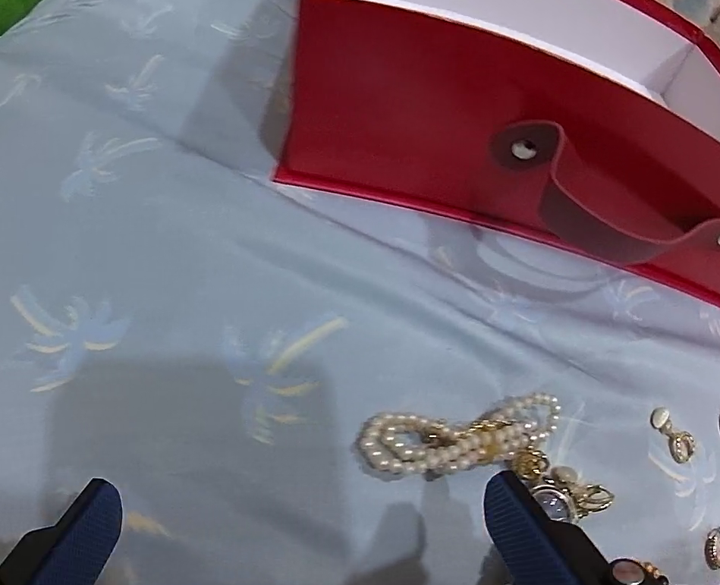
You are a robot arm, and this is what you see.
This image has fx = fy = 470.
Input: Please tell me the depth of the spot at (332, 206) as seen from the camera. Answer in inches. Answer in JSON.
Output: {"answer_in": 8.0}
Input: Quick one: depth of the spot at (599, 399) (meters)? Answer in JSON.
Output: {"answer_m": 0.172}
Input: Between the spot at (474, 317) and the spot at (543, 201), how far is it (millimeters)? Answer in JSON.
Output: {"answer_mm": 54}
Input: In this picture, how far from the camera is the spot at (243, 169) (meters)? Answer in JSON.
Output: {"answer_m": 0.207}
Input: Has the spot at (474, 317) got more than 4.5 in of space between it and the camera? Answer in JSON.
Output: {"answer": true}
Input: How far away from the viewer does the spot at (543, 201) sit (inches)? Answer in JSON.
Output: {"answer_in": 6.7}
